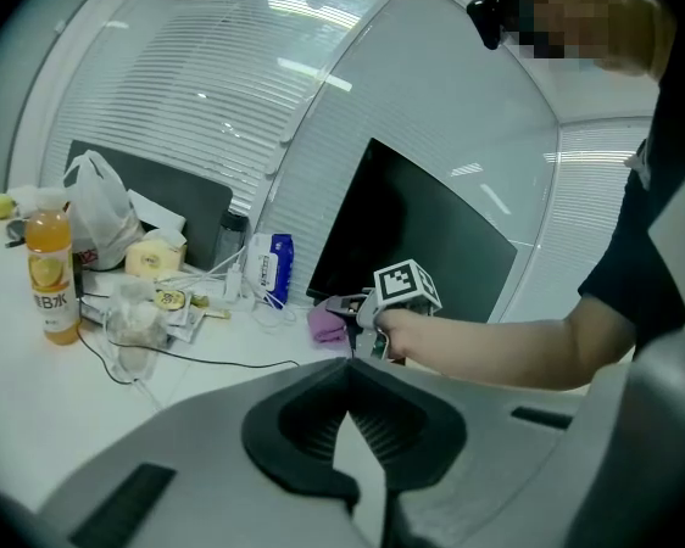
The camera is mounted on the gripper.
Q1. Is point (245,335) or is point (318,225) the farther one from the camera?
A1. Point (318,225).

Q2. How far is point (277,356) from where the picture was taken (mm)?
A2. About 326 mm.

Q3. How far are point (277,356) and point (210,160) from each other (mm)?
A3. About 524 mm.

Q4. So how far away from us is point (446,288) in this picture (mm)?
A4. About 463 mm.

Q5. Distance of point (245,335) relative to point (318,225) (mm)?
A5. About 337 mm.

